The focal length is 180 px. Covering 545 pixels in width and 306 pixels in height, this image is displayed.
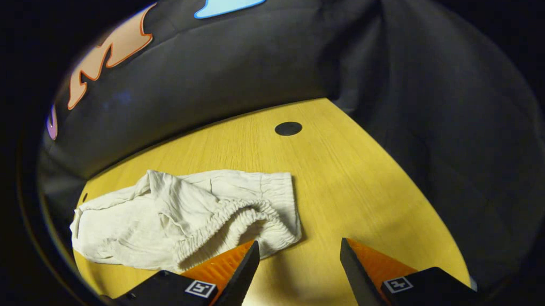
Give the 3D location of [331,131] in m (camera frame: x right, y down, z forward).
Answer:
(0.110, -0.049, 0.305)

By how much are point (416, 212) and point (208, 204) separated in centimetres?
27.2

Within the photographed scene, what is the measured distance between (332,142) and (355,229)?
0.170 m

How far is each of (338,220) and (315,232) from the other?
0.104 ft

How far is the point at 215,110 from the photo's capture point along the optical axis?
0.387 m

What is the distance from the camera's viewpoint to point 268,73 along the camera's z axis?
1.104ft

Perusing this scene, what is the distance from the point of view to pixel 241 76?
0.331 meters

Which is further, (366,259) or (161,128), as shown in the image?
(161,128)

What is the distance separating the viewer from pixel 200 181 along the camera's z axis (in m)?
0.248

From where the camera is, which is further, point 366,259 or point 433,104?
point 433,104

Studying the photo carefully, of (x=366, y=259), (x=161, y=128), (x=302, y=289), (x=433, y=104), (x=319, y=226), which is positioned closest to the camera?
(x=366, y=259)

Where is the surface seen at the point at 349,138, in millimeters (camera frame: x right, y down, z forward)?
(135, -33, 281)

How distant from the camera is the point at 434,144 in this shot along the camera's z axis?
0.964 feet

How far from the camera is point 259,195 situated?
211 millimetres

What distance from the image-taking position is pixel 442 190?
0.917 feet

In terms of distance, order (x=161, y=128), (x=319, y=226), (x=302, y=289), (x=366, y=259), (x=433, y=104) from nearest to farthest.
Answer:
(x=366, y=259) → (x=302, y=289) → (x=319, y=226) → (x=433, y=104) → (x=161, y=128)

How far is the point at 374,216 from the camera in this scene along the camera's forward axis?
0.534ft

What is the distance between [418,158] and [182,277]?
54.6cm

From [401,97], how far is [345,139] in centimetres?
25.3

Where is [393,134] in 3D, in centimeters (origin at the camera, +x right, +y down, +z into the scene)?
(33.7, -7.0, 39.3)

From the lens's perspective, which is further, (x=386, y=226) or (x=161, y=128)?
(x=161, y=128)

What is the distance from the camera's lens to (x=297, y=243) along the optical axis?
16.0 cm

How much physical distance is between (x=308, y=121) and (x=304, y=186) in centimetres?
17.8
